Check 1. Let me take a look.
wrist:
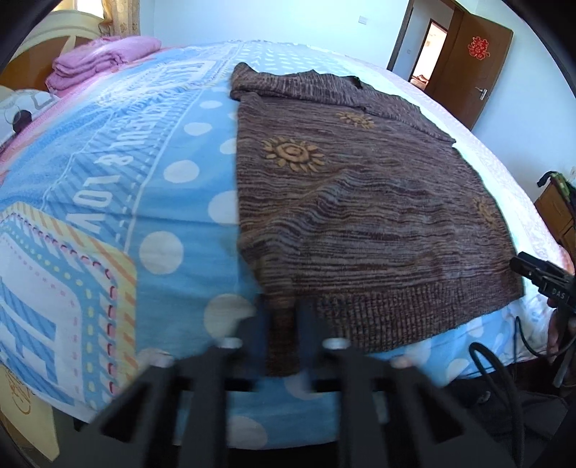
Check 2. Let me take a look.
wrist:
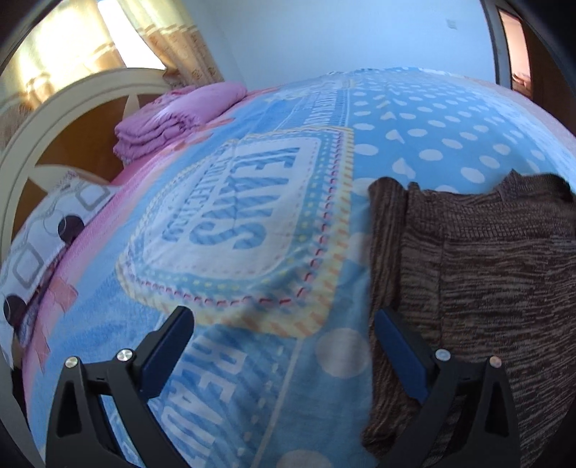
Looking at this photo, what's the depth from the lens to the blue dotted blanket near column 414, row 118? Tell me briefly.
It's 259 millimeters away.
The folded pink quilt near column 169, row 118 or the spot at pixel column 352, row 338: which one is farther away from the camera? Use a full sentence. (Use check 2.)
That would be the folded pink quilt near column 169, row 118.
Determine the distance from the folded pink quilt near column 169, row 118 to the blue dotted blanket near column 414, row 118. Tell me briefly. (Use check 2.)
Roughly 722 millimeters in a straight line.
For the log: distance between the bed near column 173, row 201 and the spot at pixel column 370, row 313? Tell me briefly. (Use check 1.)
Around 147 millimeters, point to point.
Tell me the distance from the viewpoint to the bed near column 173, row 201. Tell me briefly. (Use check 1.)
Estimated at 136 millimeters.
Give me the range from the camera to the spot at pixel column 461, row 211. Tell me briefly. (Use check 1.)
Around 182 millimeters.
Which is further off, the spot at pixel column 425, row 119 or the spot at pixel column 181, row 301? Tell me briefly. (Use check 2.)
I'd go with the spot at pixel column 425, row 119.
